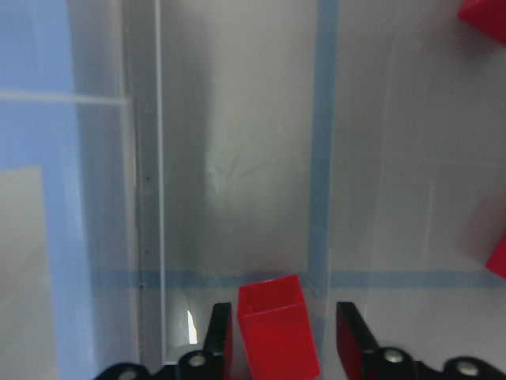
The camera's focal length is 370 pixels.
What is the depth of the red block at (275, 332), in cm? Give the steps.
Real span ≈ 3.1 cm
Edges: (243, 340), (310, 325)
Span in the image = √((310 - 243)² + (340 - 325)²) = 69 px
Depth = focal length × real span / span in the image = 370 × 3.1 / 69 = 16.6 cm
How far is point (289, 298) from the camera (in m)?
0.17
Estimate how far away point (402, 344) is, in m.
0.20
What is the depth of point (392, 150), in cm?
18.5
